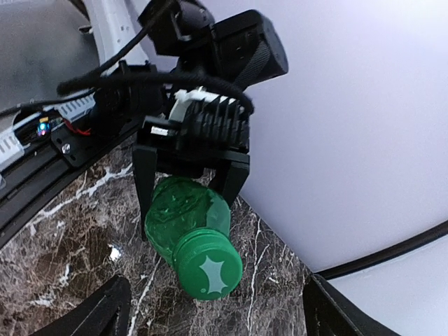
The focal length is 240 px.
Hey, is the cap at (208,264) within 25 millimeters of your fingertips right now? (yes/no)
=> Yes.
